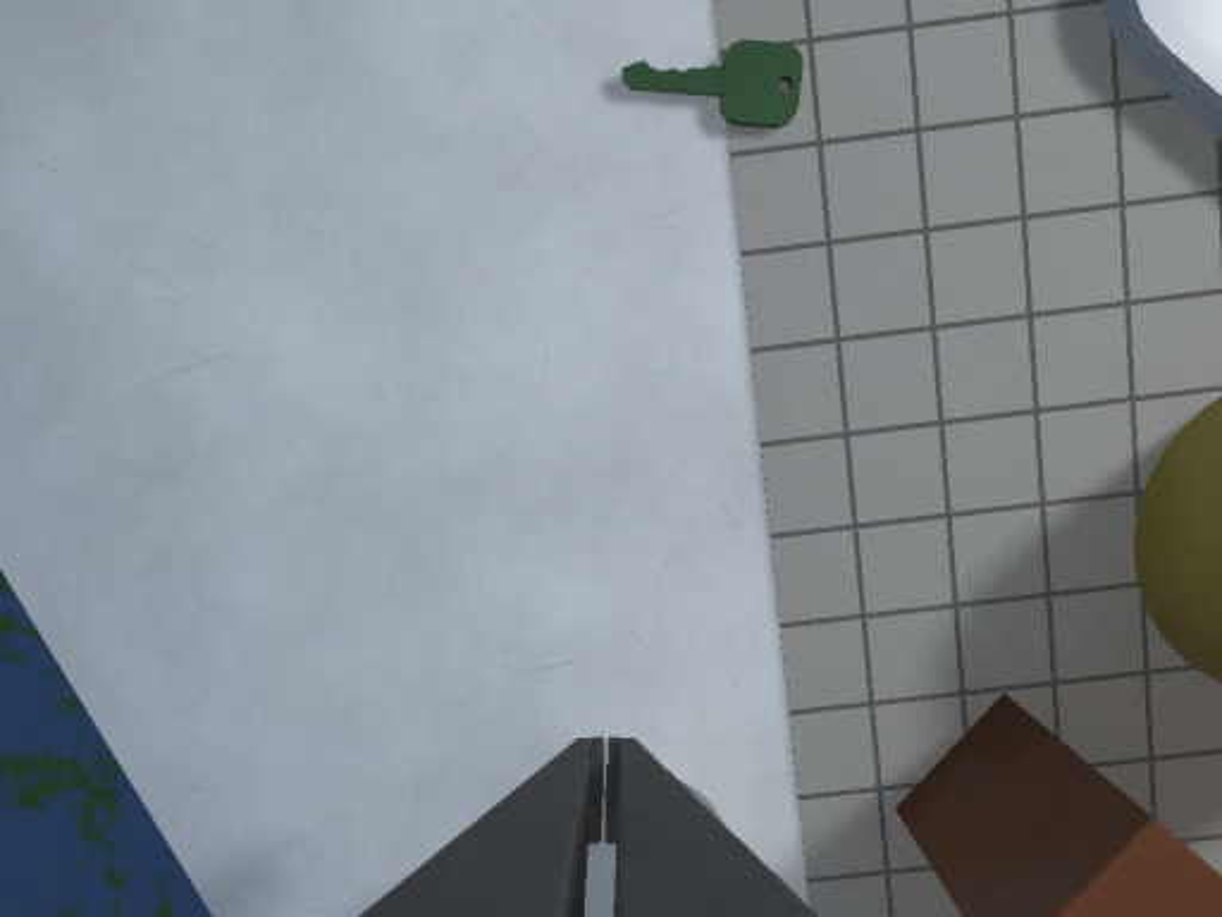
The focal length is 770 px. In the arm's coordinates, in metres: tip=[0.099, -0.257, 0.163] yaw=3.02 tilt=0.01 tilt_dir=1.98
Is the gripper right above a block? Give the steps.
Block: pixel (1046, 832)
Spot straight below the gripper: (611, 639)
Error right in the image ≈ 0.100 m
Error up in the image ≈ -0.031 m
Image right, in the arm's axes = (cos(yaw), sin(yaw)) = (cos(3.02), sin(3.02)) = (-0.993, 0.121)
Image up, in the arm's axes = (-sin(yaw), cos(yaw)) = (-0.121, -0.993)
Move = error right × image right + error up × image up = 0.100 × (-0.993, 0.121) + (-0.031) × (-0.121, -0.993) = (-0.096, 0.043) m
Target = tip + move = (0.099, -0.257) + (-0.096, 0.043) = (0.003, -0.214) m
Length of the move = √((-0.096)² + 0.043²) = 0.105 m
Lined up (within 0.02 m)? 0.105 ≥ 0.02, so no
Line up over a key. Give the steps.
Key: pixel (736, 82)
Spot straight below the gripper: (611, 639)
Error right in the image ≈ 0.035 m
Error up in the image ≈ 0.150 m
Image right, in the arm's axes = (cos(yaw), sin(yaw)) = (cos(3.02), sin(3.02)) = (-0.993, 0.121)
Image up, in the arm's axes = (-sin(yaw), cos(yaw)) = (-0.121, -0.993)
Move = error right × image right + error up × image up = 0.035 × (-0.993, 0.121) + 0.150 × (-0.121, -0.993) = (-0.053, -0.145) m
Target = tip + move = (0.099, -0.257) + (-0.053, -0.145) = (0.046, -0.402) m
Length of the move = √((-0.053)² + (-0.145)²) = 0.154 m
Lined up to begin with (within 0.02 m)? 0.154 ≥ 0.02, so no
